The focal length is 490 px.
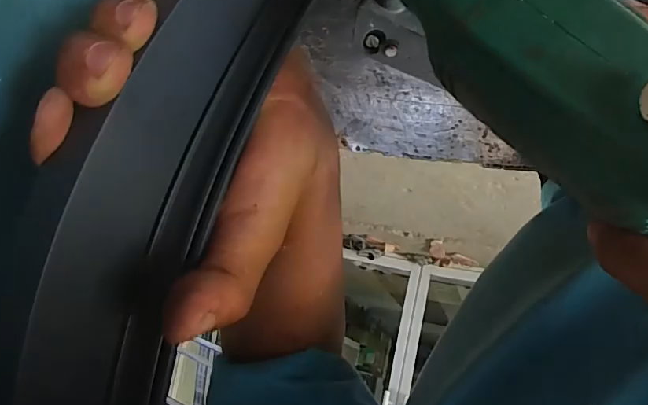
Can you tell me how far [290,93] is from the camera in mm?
189

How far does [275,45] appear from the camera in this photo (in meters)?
0.19

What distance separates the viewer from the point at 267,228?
16.4 cm

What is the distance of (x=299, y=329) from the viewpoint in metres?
0.27

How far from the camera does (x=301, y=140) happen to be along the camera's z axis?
18.0 cm

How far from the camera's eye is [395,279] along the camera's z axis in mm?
3770

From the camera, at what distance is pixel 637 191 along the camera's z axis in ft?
0.34
